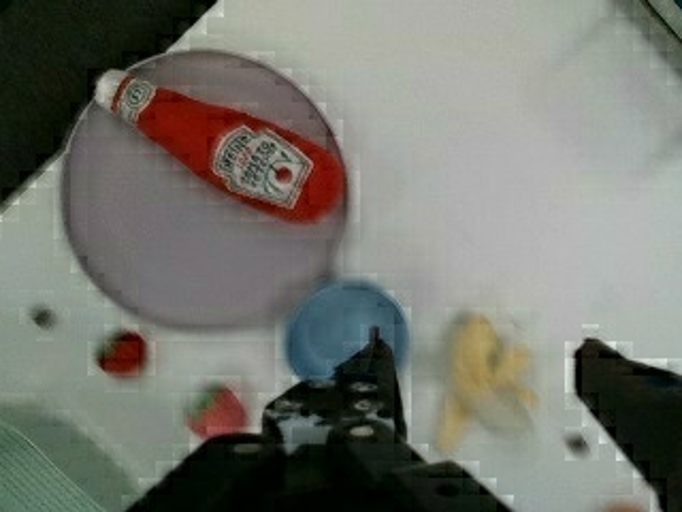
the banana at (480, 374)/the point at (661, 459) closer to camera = The point at (661, 459).
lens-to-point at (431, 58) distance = 24.3 inches.
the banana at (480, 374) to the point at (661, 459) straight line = 19.3 inches.
